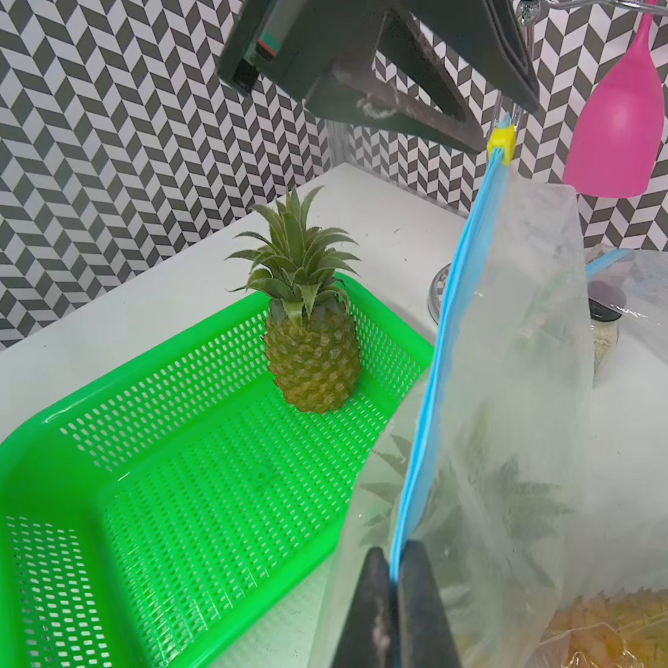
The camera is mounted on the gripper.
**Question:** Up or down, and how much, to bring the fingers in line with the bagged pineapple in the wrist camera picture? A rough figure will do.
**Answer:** Should be 17 cm down.

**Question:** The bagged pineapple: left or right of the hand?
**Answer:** It's right for the bagged pineapple.

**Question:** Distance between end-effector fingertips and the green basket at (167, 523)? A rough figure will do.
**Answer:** About 37 cm straight-line.

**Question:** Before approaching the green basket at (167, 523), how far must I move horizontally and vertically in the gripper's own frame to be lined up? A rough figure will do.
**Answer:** It's 19 cm left and 24 cm down in the gripper's frame.

